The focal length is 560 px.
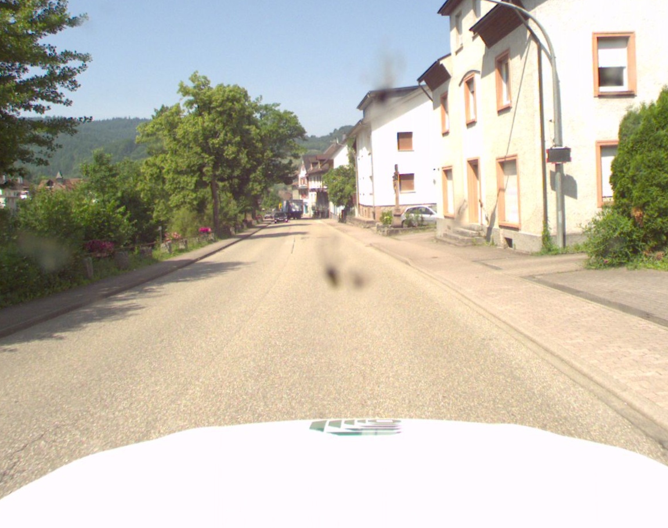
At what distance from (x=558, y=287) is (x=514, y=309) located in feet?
6.50

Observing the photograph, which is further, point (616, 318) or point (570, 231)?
point (570, 231)

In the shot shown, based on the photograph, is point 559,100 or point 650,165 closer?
point 650,165

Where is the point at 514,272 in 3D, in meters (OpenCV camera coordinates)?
(3.88, 0.17, 12.02)

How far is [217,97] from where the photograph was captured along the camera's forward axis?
32.9 m

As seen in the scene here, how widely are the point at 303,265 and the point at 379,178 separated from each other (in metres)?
24.7

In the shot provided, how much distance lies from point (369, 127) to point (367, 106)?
5.27 meters

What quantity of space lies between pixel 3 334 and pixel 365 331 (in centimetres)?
526

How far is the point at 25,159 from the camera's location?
1397 centimetres

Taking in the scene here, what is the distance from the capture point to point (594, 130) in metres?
15.2

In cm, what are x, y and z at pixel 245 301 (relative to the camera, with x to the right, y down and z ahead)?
(-153, 62, 1004)

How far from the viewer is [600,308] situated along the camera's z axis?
7666 mm

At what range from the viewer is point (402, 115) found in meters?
39.4

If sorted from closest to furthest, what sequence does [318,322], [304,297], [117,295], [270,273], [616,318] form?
[616,318], [318,322], [304,297], [117,295], [270,273]

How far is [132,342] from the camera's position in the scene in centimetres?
736

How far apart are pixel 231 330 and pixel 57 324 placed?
352 centimetres

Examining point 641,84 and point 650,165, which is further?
point 641,84

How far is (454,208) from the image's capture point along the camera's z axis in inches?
932

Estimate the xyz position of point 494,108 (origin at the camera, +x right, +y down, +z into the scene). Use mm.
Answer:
(5312, -5074, 18017)

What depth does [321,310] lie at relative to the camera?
8874 mm

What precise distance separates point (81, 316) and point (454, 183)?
17058 millimetres

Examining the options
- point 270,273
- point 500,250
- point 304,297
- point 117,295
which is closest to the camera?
point 304,297

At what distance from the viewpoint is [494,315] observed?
8.06 metres
